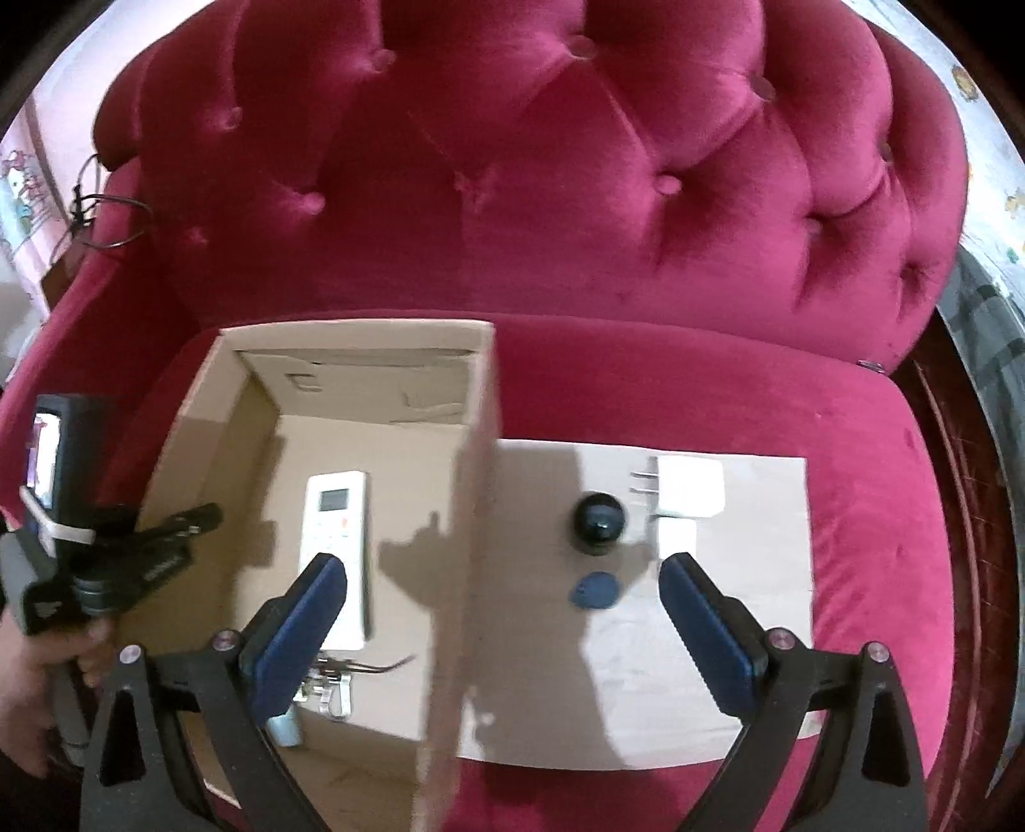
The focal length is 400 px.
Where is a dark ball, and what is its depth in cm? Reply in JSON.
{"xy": [599, 515], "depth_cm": 24.2}
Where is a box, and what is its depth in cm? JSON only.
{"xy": [389, 400], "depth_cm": 29.7}
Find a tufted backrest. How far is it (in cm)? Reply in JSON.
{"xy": [753, 169], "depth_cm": 24.4}
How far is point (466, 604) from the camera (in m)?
0.20
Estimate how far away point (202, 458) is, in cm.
22.3
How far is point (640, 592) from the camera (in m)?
0.25
